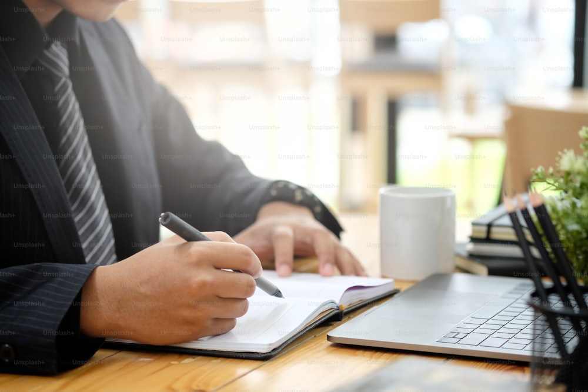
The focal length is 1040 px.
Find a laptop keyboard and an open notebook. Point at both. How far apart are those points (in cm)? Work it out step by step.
Laptop keyboard: at (512, 325), depth ≈ 94.3 cm
Open notebook: at (280, 315), depth ≈ 96.7 cm
Gap across the image ≈ 21.1 cm
Depth gap = 96.7 − 94.3 = 2.4 cm
Distance = √(gap across the image² + depth gap²) = √(21.1² + 2.4²) = 21.2 cm
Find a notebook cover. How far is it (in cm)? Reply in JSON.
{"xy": [247, 354], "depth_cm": 89.0}
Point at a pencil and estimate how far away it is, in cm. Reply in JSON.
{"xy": [535, 272], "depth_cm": 76.8}
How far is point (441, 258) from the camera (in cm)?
121.2
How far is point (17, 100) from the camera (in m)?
1.079
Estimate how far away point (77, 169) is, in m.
1.251
